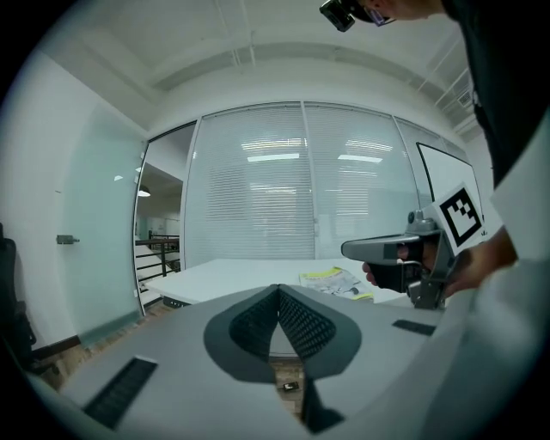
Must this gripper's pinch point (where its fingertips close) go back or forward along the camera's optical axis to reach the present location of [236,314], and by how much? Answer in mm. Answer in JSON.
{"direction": "back", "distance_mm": 50}

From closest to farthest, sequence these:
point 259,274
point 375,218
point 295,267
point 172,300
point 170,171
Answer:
point 172,300
point 259,274
point 295,267
point 375,218
point 170,171

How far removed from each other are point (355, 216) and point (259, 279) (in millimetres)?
775

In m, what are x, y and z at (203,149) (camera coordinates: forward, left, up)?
(1.011, 0.656, 0.637)

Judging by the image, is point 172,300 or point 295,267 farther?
point 295,267

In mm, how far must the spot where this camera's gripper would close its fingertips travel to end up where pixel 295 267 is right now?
614

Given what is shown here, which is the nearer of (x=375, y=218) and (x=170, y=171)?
(x=375, y=218)

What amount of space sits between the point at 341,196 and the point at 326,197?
0.387 feet

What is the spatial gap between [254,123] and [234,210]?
810 millimetres

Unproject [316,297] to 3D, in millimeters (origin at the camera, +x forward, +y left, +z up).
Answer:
(81, -29, -55)

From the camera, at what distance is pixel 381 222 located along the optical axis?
820 millimetres

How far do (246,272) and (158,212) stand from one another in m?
2.628

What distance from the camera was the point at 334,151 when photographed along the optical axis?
90.3 centimetres

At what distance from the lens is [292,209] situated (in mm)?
900

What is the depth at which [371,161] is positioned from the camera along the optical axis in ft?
2.844

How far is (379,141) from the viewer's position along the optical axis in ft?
2.863

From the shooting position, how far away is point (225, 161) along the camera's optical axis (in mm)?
979

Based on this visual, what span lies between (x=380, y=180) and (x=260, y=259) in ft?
3.653

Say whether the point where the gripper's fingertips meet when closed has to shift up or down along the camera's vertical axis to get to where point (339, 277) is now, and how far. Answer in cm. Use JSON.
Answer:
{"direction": "down", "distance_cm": 16.6}

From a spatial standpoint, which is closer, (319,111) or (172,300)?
(172,300)

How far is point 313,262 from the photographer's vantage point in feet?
2.533

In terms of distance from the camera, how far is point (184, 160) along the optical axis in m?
1.786

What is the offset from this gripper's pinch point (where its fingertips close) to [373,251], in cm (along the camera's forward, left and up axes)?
(3.6, -12.3, 1.1)

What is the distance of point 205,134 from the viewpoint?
1029 millimetres

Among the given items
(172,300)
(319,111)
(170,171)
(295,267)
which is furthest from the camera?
(170,171)

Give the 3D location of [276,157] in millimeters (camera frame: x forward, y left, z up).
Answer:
(947, -8, 481)

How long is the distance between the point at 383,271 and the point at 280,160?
0.958m
